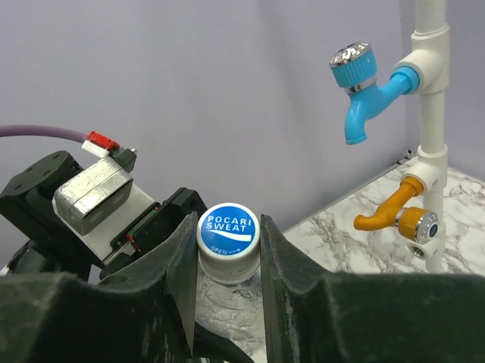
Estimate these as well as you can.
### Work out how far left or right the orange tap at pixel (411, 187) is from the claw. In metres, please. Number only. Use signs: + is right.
0.221

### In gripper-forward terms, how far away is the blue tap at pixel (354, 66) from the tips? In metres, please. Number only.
0.163

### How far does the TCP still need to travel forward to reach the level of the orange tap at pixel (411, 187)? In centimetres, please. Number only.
15.8

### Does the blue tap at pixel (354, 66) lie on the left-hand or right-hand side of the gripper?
right

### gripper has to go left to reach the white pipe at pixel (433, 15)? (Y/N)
N

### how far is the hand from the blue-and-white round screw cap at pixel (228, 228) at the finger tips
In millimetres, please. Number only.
26

